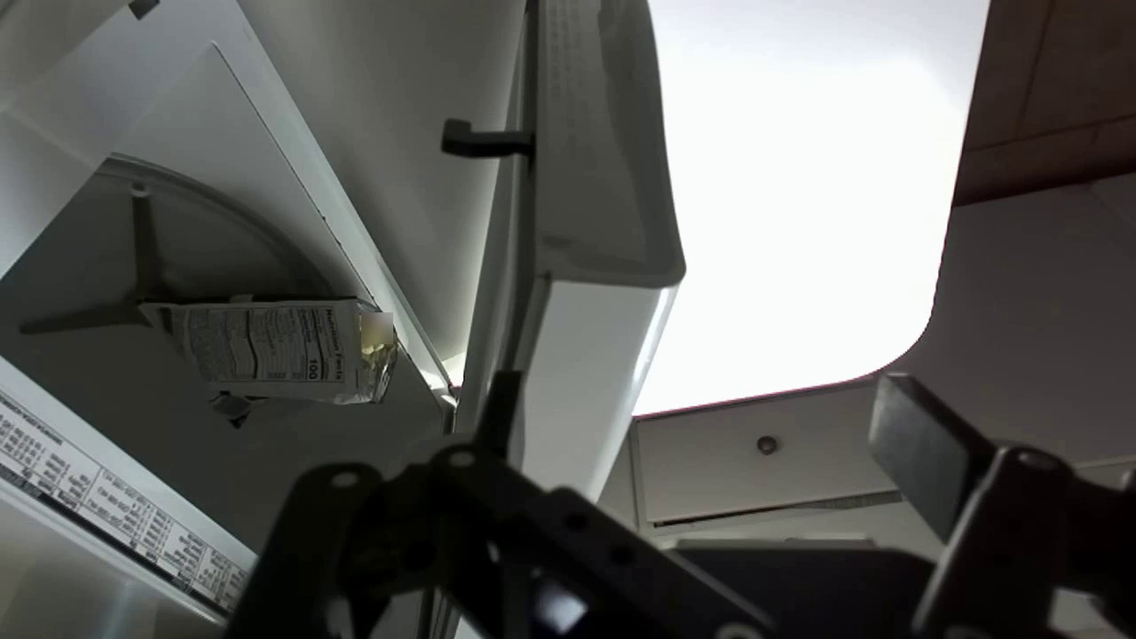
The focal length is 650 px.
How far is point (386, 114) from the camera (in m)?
0.44
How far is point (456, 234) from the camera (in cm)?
50.8
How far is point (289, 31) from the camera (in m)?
0.40
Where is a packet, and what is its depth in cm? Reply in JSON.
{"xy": [266, 345], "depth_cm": 45.5}
